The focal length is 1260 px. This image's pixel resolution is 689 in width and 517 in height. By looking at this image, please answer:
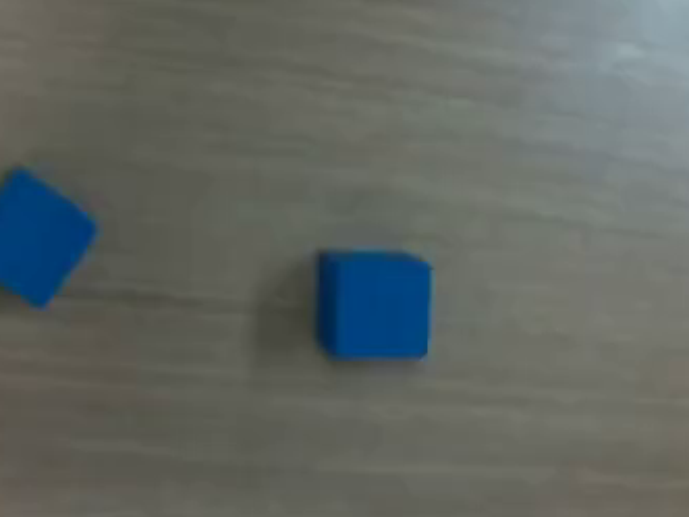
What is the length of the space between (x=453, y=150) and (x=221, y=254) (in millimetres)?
73

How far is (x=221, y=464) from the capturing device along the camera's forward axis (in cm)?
35.4

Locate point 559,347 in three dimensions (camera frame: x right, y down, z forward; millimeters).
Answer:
(62, 26, 376)

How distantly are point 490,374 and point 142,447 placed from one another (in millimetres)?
102

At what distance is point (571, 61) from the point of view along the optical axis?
0.37 meters

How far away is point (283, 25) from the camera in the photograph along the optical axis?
1.130ft

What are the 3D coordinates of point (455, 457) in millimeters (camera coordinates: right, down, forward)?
(32, 57, 372)

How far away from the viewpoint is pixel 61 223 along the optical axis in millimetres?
310

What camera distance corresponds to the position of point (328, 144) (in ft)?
1.15

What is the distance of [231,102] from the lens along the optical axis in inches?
13.51

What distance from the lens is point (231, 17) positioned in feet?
1.12

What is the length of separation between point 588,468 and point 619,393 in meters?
0.02

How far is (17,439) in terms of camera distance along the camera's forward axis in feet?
1.11

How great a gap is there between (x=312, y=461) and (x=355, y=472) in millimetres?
13

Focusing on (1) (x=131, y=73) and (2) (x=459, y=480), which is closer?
(1) (x=131, y=73)

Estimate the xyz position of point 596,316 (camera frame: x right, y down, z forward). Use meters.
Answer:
(0.073, 0.017, 0.378)

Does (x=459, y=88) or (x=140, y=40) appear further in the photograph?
(x=459, y=88)

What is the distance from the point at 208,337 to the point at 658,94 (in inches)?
5.86

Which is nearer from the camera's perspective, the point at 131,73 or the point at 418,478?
the point at 131,73

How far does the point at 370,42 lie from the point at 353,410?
0.10 m

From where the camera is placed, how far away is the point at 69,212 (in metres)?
0.31
